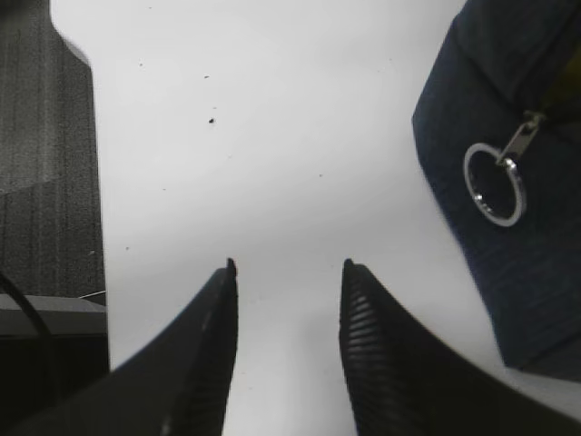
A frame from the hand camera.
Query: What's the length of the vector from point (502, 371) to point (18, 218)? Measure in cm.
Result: 125.8 cm
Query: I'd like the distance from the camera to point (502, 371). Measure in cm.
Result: 18.1 cm
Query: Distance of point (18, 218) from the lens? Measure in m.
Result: 1.158 m
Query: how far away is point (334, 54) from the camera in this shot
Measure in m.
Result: 0.272 m
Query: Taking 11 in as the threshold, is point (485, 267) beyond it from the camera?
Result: No
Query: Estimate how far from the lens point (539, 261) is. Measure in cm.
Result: 14.4 cm
